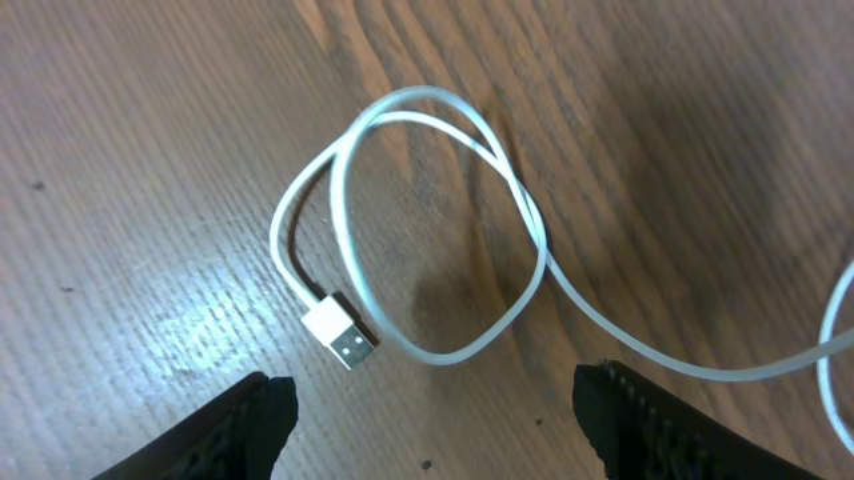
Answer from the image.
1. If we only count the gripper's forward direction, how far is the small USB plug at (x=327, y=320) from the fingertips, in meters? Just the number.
0.057
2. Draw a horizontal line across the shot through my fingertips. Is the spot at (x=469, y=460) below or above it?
below
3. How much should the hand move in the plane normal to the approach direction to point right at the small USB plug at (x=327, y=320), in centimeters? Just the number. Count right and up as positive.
[-3.6, -2.3]
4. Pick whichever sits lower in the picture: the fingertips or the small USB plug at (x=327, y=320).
the fingertips
